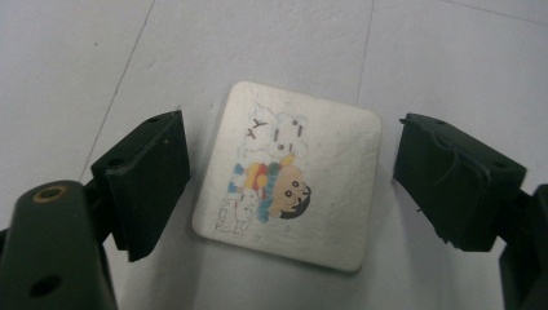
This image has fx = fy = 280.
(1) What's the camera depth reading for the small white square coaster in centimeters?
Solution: 9.2 centimeters
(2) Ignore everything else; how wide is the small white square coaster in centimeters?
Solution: 5.7 centimeters
